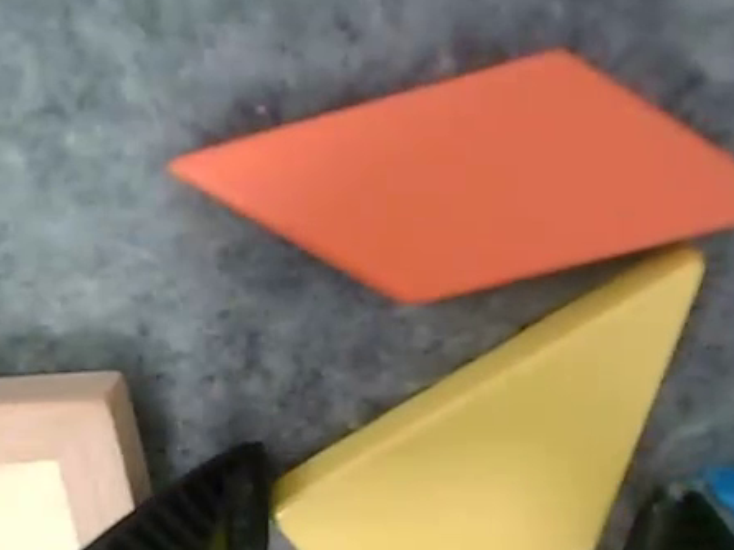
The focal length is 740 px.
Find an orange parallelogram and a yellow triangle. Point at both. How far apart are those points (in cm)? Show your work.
Orange parallelogram: at (489, 177), depth ≈ 9.0 cm
Yellow triangle: at (506, 481), depth ≈ 10.8 cm
Difference across the image ≈ 4.1 cm
Depth difference = 10.8 - 9.0 = 1.8 cm
Straight-line distance = sqrt(difference across the image^2 + depth difference^2) = sqrt(4.1^2 + 1.8^2) = 4.5 cm
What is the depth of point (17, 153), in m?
0.099
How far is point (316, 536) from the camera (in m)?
0.113
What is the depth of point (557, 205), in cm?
9.0
